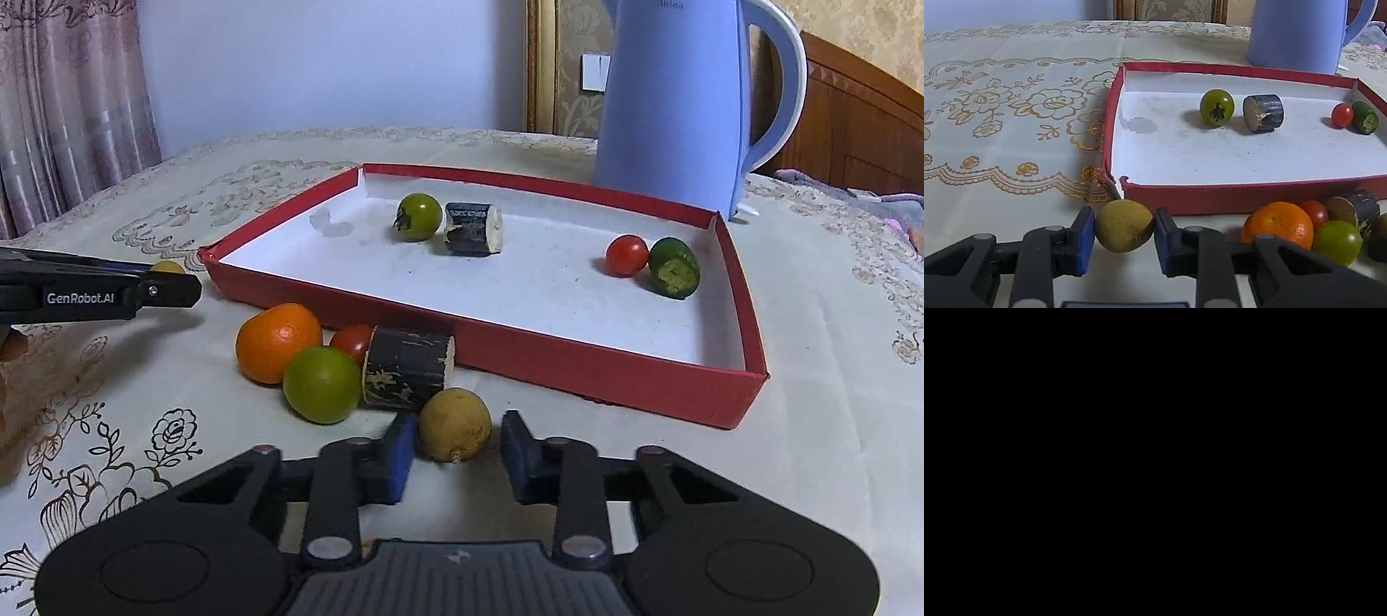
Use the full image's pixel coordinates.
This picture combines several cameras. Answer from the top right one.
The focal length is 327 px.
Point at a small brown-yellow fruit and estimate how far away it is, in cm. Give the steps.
Pixel: (1124, 226)
Endpoints: (1124, 199), (1124, 253)
Size in the image = 253 − 199 = 54 px
Real size ≈ 2.3 cm
Distance = focal length × real size / size in the image = 327 × 2.3 / 54 = 13.9 cm
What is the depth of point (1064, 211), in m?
0.212
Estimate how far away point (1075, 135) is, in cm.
29.0
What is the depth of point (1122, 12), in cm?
97.5
